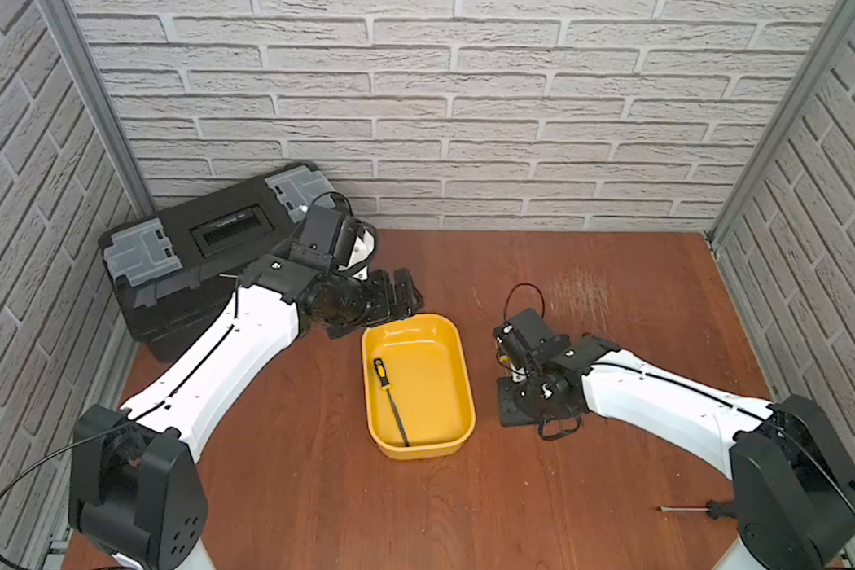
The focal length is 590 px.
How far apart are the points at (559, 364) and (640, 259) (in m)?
0.650
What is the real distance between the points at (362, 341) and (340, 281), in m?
0.288
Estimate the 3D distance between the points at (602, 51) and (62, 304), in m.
0.964
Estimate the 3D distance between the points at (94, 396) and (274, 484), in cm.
39.4
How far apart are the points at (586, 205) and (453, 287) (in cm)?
33.6
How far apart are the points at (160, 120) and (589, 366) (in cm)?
87.6
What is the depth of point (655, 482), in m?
0.904
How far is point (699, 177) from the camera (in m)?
1.164
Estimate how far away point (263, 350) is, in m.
0.559
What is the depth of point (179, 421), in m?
0.470
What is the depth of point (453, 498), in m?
0.885
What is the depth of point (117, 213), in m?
1.121
